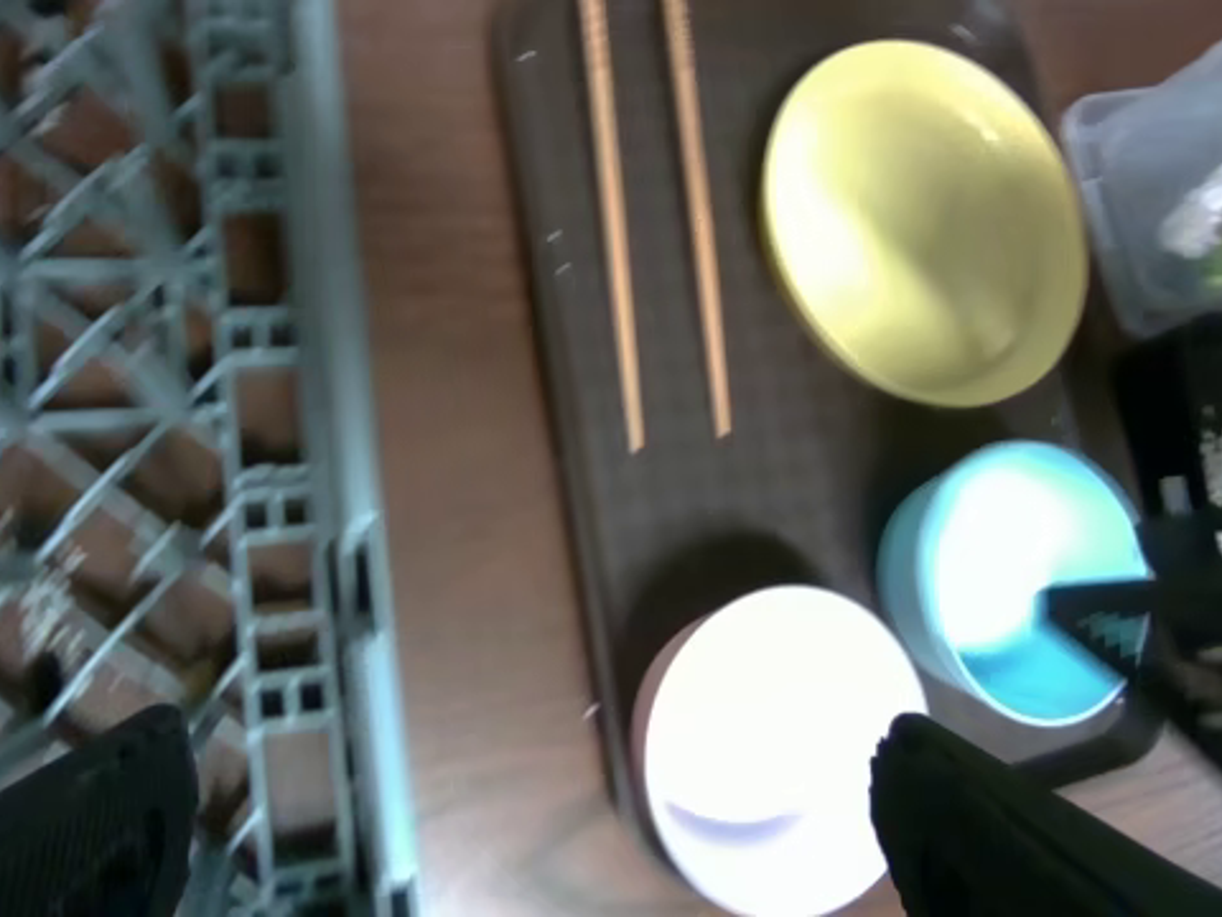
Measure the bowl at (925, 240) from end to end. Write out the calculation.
Real size ≈ 18.3 cm
Opposite edges: (853, 46), (991, 400)
Apparent size = √((991 - 853)² + (400 - 46)²) = 380 px
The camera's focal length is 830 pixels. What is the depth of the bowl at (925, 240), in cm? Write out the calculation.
Distance = focal length × real size / apparent size = 830 × 18.3 / 380 = 40.0 cm
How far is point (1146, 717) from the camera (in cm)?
40.3
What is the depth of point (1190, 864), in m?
0.410
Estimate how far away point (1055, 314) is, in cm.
41.5
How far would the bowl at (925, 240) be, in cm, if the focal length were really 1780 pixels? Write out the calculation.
Distance = focal length × real size / apparent size = 1780 × 18.3 / 380 = 85.7 cm
